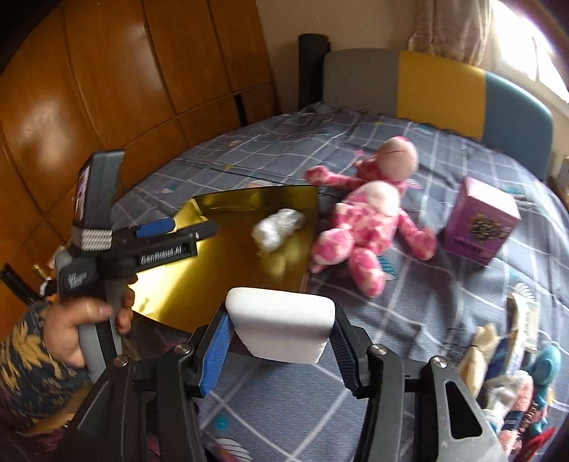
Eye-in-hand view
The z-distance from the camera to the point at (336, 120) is 729 millimeters.
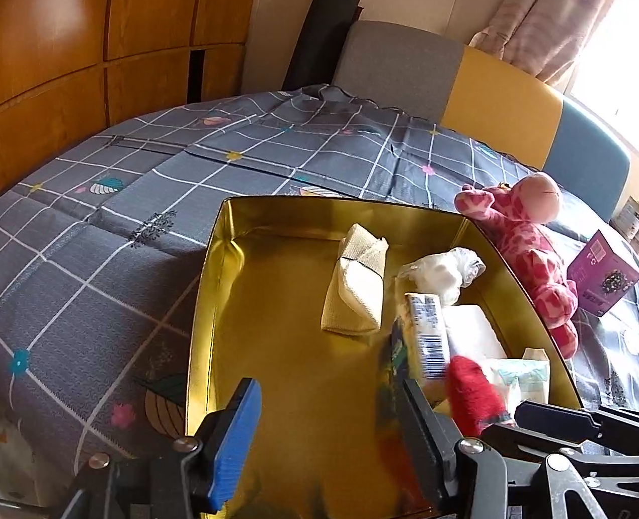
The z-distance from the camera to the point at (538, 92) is 727 millimeters.
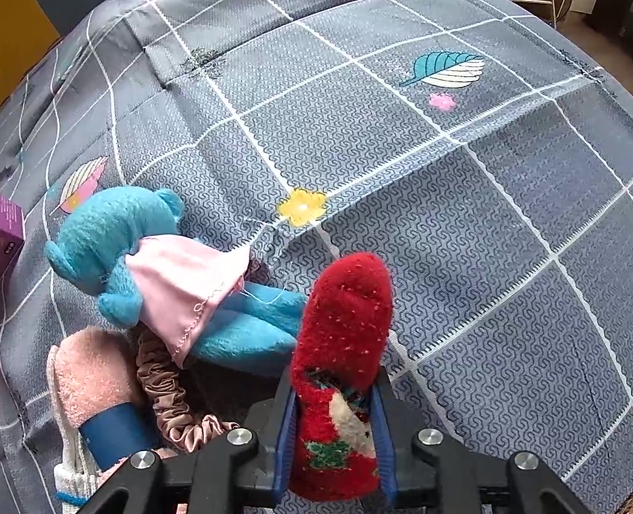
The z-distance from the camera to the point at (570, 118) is 178 millimeters.
